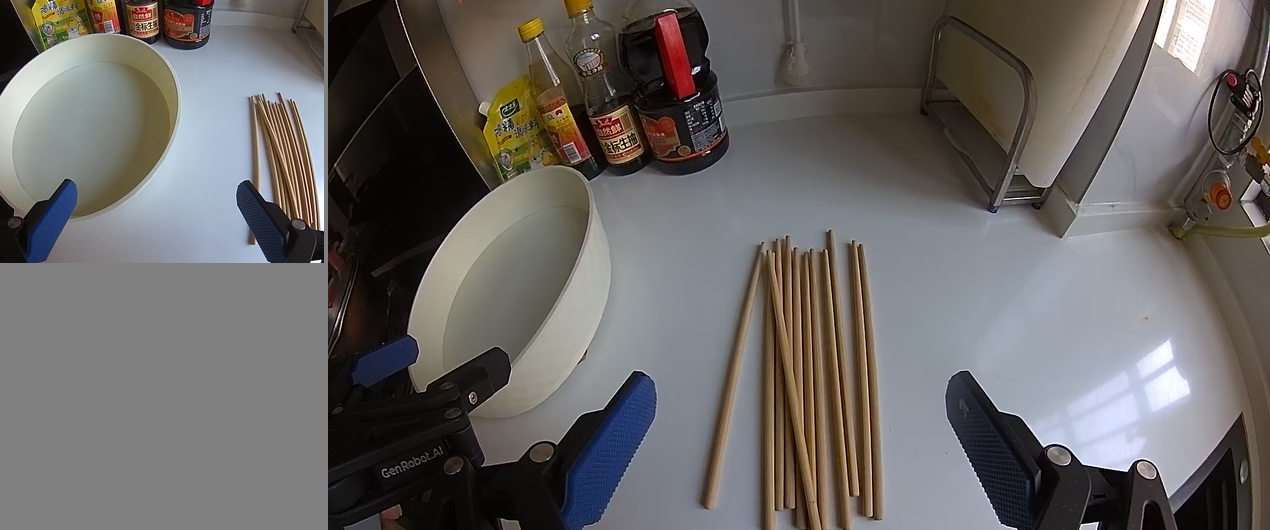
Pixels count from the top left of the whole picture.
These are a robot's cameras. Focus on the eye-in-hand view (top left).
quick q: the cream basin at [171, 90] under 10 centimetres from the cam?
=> no
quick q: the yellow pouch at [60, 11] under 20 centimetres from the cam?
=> no
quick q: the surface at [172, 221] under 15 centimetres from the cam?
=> no
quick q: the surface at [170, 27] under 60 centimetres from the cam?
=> yes
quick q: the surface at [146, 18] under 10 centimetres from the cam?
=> no
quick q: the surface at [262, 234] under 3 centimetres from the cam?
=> no
